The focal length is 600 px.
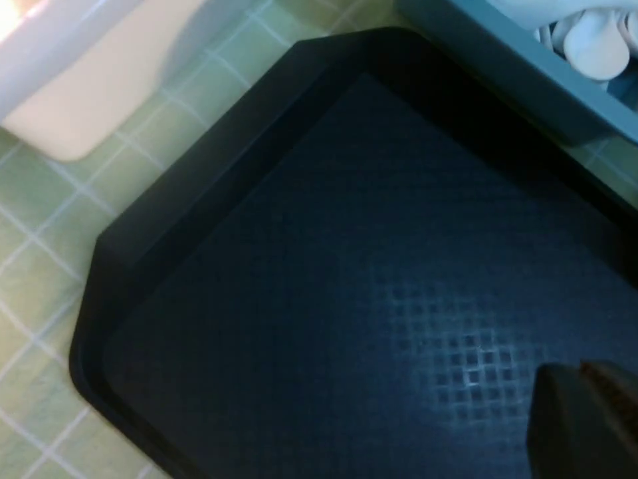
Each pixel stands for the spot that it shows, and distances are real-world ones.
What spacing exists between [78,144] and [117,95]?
3.8 cm

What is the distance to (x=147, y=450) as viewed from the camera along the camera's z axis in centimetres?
34.2

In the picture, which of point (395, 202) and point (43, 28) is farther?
point (395, 202)

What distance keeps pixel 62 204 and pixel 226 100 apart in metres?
0.119

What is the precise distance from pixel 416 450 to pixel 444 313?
0.271 ft

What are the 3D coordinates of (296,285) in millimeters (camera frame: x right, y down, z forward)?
(-14, 28, 370)

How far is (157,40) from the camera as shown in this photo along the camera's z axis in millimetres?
359

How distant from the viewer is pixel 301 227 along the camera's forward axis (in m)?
0.379

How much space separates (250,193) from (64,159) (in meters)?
0.113

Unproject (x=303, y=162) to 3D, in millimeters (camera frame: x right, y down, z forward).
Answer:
(-10, -49, 390)

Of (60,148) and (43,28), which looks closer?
(43,28)

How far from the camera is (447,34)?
1.243ft

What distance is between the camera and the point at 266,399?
1.157ft

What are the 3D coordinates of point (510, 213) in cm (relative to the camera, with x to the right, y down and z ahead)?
(12.5, -1.7, 38.7)

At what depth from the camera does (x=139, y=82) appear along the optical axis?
0.378 meters

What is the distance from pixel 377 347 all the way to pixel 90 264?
0.559 feet

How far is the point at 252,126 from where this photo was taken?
362 millimetres

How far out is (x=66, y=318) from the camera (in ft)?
1.178

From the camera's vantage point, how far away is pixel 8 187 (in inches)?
14.87

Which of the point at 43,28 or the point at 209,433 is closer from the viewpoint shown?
the point at 43,28

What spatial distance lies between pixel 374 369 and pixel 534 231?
0.138 m
